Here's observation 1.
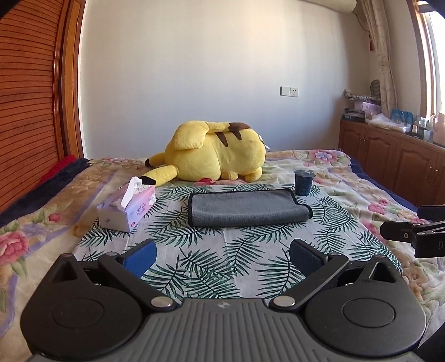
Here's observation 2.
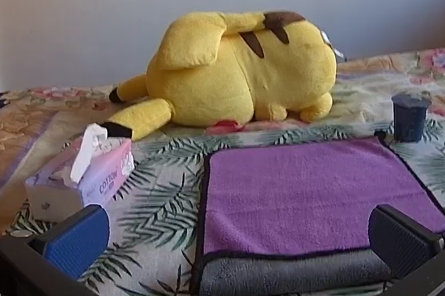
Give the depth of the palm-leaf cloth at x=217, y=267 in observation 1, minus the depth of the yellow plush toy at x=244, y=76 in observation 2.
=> -437 mm
